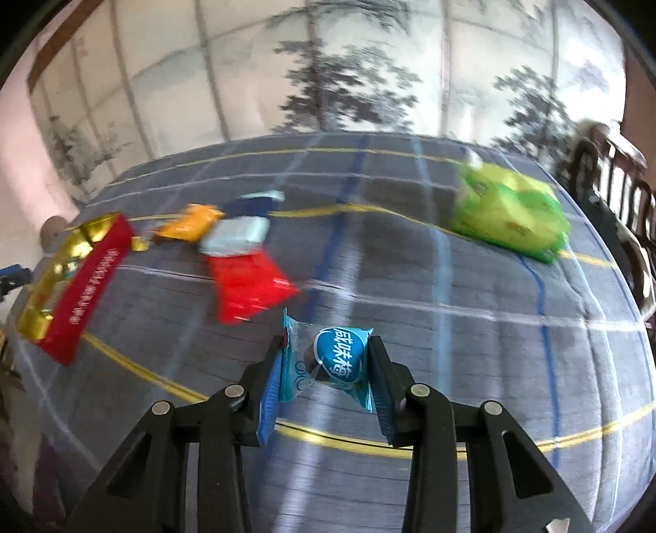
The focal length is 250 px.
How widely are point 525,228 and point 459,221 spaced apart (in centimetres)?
7.1

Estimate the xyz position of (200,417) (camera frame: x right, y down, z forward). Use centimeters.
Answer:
(-3.9, 4.3, 6.3)

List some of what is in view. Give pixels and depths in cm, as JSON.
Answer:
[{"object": "blue candy", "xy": [334, 363], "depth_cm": 9.4}]

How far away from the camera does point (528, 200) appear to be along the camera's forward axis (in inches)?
7.24

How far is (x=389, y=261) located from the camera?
0.703ft

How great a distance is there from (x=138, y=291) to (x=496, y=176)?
408mm

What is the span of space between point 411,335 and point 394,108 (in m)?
0.964

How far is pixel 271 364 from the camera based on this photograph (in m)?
0.086

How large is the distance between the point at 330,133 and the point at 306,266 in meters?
0.414

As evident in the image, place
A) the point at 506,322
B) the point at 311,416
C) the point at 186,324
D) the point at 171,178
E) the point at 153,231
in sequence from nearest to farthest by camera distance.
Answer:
the point at 311,416 < the point at 506,322 < the point at 186,324 < the point at 153,231 < the point at 171,178

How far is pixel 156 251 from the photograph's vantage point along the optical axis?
0.895 ft

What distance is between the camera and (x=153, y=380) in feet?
0.525

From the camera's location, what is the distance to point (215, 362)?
17.1 cm

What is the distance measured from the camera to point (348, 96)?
2.558ft

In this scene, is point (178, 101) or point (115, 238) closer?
point (115, 238)

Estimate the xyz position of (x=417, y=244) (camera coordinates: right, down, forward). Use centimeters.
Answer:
(8.1, -3.1, 21.3)

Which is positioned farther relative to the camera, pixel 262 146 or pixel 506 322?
pixel 262 146

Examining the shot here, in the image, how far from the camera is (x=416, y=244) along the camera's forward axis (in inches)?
8.41
